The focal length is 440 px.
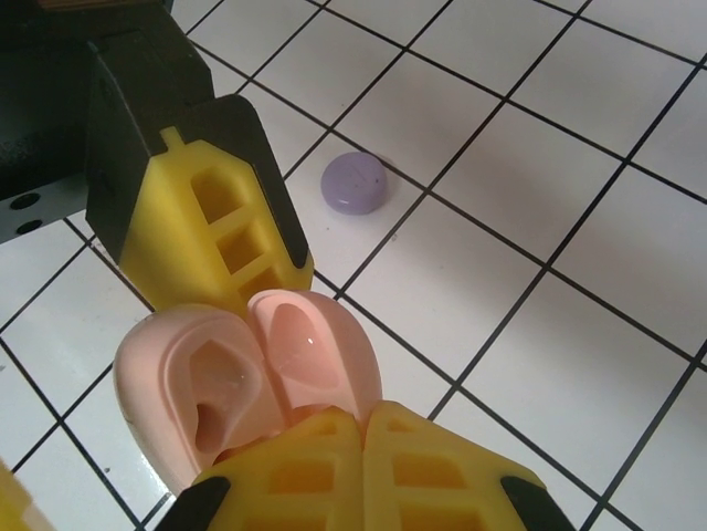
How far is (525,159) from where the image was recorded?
32.1cm

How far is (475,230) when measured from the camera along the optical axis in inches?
12.16

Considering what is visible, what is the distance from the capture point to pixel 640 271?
0.280m

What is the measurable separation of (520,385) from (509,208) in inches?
4.82

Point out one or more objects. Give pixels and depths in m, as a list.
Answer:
- lilac case [354,183]: 0.316 m

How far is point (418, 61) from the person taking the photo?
1.209 feet

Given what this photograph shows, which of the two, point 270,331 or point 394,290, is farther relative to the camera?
point 394,290

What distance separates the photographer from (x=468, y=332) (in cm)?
28.6

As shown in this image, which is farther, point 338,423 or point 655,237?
point 655,237

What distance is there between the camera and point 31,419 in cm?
31.8

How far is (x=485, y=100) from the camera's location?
344 mm

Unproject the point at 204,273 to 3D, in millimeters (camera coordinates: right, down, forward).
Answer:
(-29, 1, 86)

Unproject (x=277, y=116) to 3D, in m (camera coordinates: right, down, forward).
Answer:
(-0.065, -0.132, 0.374)

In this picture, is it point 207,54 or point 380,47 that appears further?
point 207,54

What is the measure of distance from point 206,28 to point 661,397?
48.5 cm

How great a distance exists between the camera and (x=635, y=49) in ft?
1.104

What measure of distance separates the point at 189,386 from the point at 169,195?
3.5cm

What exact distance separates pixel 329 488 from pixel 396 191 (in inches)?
11.22
